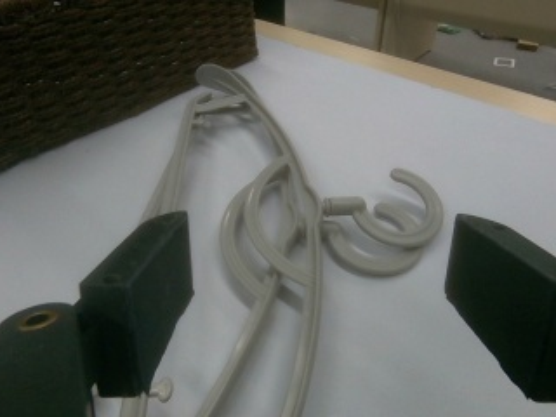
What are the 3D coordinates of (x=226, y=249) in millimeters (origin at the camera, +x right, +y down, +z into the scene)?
(-33, 26, 244)

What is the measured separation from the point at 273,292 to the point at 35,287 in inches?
5.97

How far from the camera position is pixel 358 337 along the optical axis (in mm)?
205

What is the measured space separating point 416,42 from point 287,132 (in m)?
1.905

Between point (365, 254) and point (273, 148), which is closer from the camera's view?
point (365, 254)

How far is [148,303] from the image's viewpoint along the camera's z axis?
74 mm

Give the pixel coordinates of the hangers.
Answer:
[282, 226]

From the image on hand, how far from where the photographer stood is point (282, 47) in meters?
0.507

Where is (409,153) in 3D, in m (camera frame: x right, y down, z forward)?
(0.113, -0.047, 0.324)

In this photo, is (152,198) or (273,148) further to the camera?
(273,148)

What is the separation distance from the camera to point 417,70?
47.9 cm

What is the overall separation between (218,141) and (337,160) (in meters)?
0.112

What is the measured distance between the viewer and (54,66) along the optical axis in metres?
0.321

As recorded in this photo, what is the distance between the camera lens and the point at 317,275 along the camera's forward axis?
0.722 feet

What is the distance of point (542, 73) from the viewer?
1837 mm

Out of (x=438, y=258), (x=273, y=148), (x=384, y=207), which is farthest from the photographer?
(x=273, y=148)

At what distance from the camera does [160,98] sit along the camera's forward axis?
40.4 centimetres

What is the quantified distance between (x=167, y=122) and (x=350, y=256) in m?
0.240
